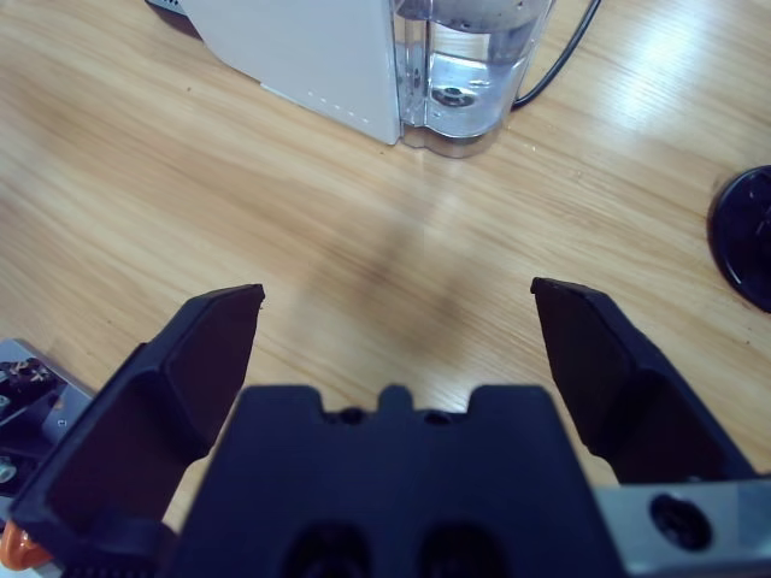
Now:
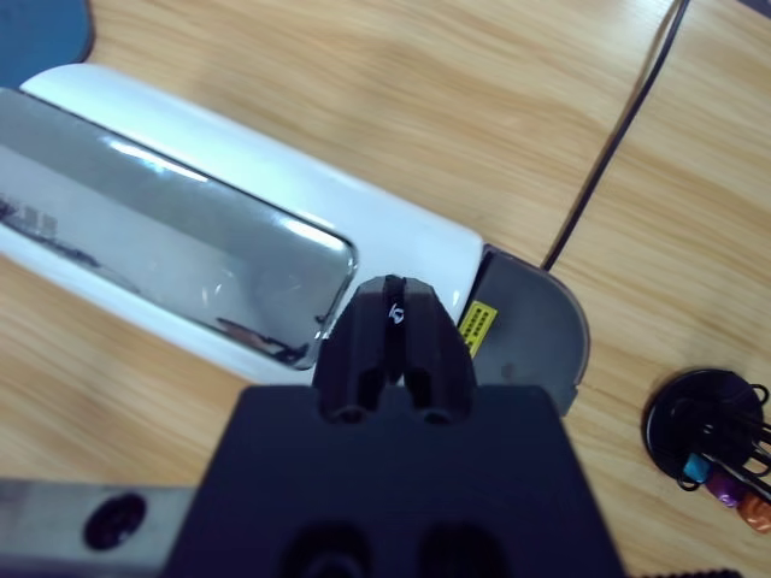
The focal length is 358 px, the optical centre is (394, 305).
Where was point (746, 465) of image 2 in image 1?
out of view
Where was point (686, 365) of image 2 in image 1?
[747, 165]
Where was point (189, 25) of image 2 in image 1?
out of view
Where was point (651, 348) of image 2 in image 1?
[705, 144]
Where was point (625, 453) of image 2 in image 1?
[693, 275]
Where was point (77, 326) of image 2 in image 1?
[21, 118]
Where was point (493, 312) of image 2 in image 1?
out of view
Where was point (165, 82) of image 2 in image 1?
out of view
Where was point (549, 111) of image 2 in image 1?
out of view
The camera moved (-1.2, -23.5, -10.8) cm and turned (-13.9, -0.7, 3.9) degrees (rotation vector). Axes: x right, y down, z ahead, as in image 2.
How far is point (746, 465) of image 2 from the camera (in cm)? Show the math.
In image 1: out of view, so can't triangulate
Depth by eye: about 33.0 cm
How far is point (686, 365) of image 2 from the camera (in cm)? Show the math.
In image 1: (747, 165)
Lens distortion: too large to triangulate
Depth by eye: about 32.7 cm
